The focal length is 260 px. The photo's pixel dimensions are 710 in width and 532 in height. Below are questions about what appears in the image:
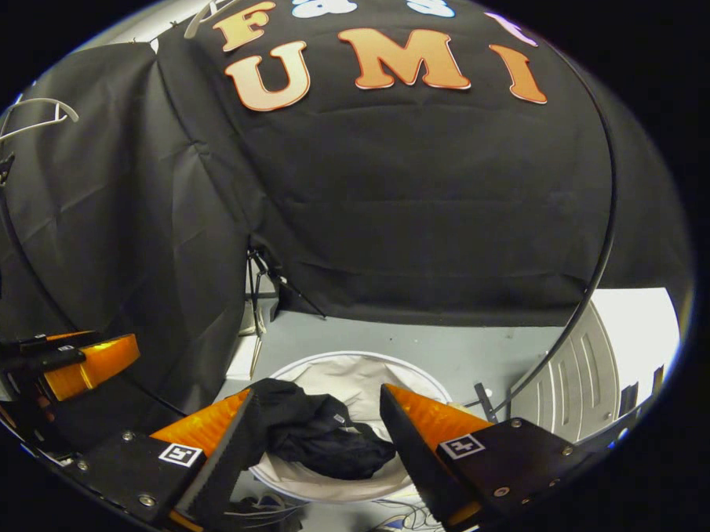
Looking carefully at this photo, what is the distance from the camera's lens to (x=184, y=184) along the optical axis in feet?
2.555

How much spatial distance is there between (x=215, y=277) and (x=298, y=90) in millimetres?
935

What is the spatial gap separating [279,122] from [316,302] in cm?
98.8

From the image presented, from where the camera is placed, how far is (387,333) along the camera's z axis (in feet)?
4.065

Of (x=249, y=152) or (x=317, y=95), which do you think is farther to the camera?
(x=249, y=152)

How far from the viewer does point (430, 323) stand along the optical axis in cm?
118.2

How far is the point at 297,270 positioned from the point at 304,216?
0.331 m

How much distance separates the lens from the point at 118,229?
2.093 ft

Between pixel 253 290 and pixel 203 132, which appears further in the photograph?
pixel 253 290

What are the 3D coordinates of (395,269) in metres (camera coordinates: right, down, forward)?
(0.173, 0.014, 1.050)

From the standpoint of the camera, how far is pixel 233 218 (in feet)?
3.270

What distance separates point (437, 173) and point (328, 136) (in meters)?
0.391

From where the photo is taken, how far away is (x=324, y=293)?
124.4cm

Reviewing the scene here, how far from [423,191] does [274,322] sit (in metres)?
1.121

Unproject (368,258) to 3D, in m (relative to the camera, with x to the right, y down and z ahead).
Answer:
(0.057, -0.037, 1.050)

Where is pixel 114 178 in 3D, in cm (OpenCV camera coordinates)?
(-83.1, -38.4, 53.4)

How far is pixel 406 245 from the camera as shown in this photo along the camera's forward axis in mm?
964

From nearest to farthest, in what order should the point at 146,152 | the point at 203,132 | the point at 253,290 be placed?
the point at 146,152, the point at 203,132, the point at 253,290

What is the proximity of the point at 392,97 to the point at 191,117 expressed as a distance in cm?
78.1

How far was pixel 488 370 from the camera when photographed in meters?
0.941

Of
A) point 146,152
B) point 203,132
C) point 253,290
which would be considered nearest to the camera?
point 146,152

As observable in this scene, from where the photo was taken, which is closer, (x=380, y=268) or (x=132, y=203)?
(x=132, y=203)

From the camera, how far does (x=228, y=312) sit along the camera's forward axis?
1.100 metres
